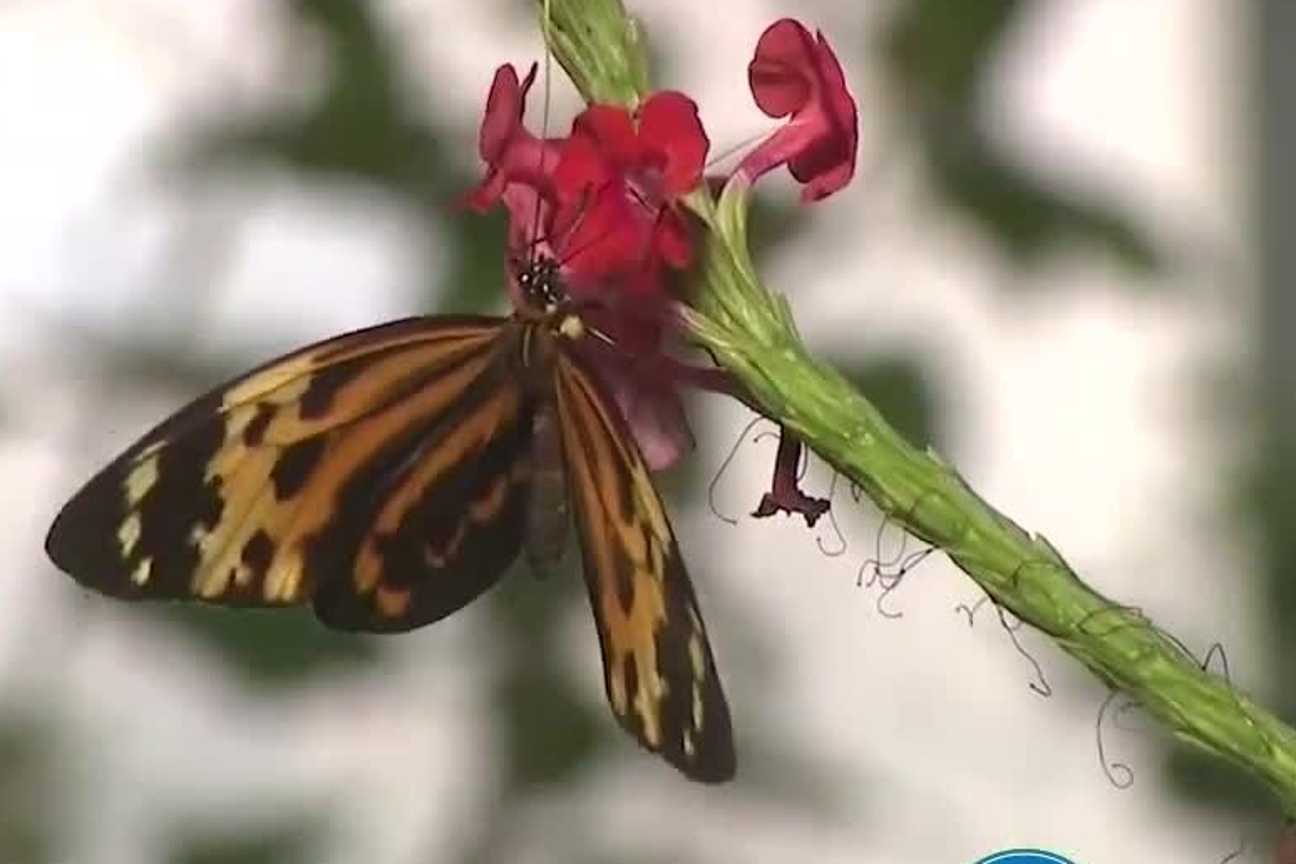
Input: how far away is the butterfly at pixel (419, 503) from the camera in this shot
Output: 0.201 meters
